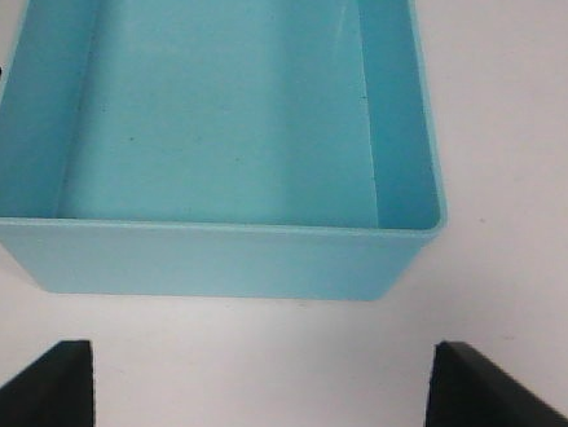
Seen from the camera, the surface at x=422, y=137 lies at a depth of 14 inches.
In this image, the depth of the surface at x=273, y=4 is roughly 21 inches.
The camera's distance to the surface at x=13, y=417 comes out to 3 inches.
